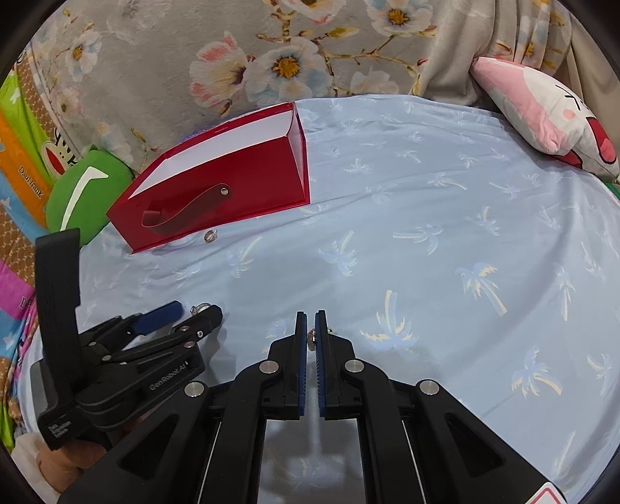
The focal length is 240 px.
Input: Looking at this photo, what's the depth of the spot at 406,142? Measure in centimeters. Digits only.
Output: 36.5
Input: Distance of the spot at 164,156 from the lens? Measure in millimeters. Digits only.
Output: 443
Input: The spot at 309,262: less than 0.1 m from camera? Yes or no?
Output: No.
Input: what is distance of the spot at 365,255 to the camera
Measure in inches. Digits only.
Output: 8.5
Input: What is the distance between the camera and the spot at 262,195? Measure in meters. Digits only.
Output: 0.288
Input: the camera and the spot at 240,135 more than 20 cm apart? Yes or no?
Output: Yes.
